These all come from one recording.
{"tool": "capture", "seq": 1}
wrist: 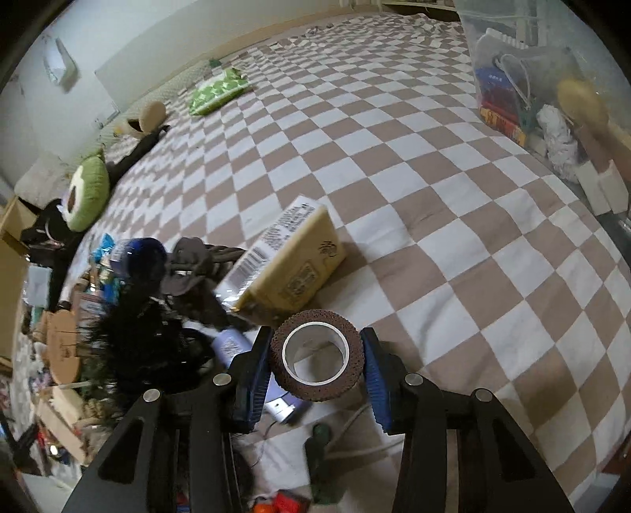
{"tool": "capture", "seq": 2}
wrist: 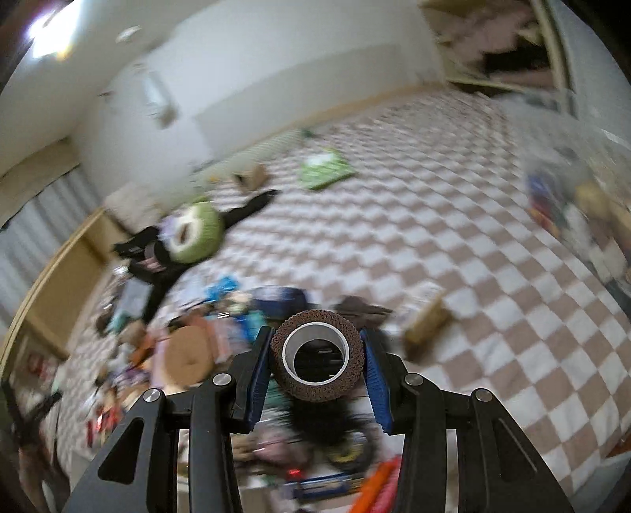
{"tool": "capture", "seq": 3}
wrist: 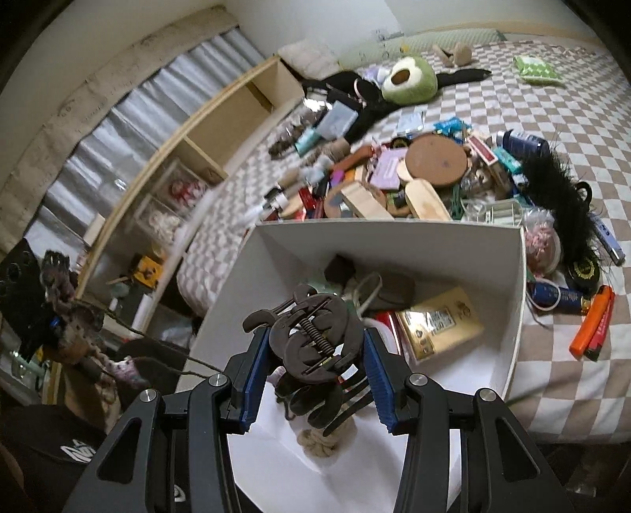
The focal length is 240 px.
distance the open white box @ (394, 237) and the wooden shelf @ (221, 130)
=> about 45.4 inches
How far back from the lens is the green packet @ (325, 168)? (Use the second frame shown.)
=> about 23.1 inches
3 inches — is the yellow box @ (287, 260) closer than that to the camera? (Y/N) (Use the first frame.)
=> N
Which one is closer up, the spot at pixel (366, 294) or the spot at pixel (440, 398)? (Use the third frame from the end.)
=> the spot at pixel (440, 398)
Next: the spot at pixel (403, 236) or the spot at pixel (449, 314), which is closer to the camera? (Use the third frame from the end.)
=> the spot at pixel (449, 314)
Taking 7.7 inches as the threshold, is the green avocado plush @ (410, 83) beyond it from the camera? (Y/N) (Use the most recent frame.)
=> Y
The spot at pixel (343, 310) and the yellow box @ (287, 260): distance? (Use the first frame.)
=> about 2.0 inches
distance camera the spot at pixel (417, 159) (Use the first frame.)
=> about 7.5 inches
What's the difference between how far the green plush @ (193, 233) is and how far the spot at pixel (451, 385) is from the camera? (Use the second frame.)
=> about 14.2 inches
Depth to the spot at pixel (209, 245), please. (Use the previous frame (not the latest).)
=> about 22.8 inches
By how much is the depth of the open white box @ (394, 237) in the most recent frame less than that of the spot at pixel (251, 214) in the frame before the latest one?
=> 18.5 inches
